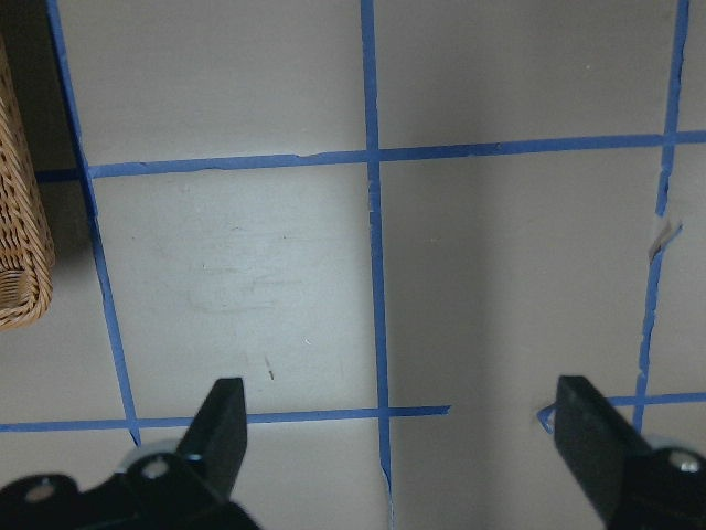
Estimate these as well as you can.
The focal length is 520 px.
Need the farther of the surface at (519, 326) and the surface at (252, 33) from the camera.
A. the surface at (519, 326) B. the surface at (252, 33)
A
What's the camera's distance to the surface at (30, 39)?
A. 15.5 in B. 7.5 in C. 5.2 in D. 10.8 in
A
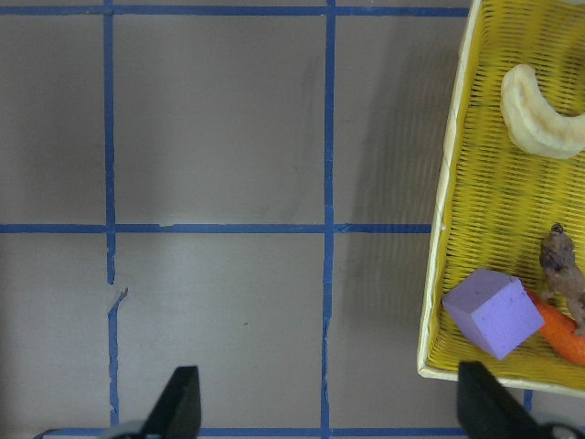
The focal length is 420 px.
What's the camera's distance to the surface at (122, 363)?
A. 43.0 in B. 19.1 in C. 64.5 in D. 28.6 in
B
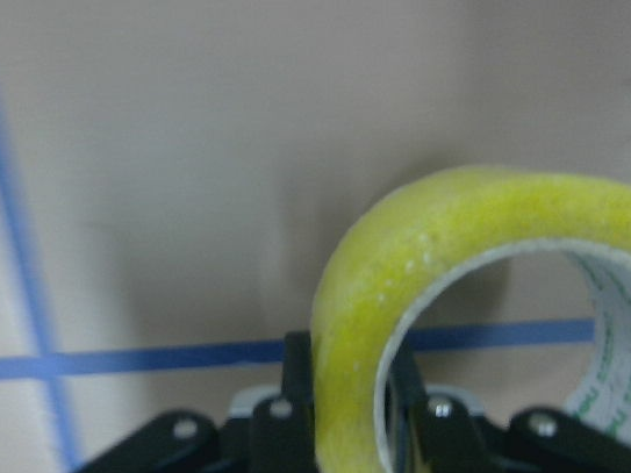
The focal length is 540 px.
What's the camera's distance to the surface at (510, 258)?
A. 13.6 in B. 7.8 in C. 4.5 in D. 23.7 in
B
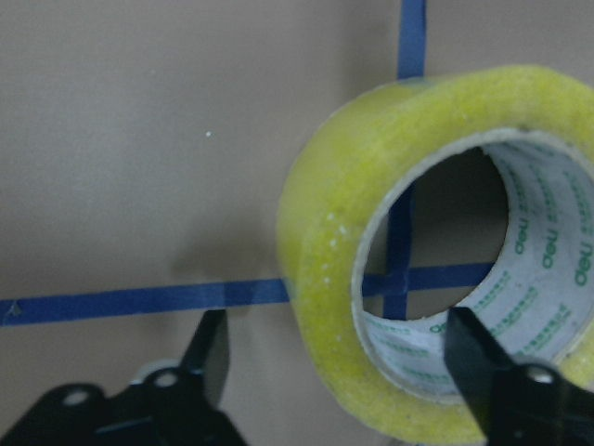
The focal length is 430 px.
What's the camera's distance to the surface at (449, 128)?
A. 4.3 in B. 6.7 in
A
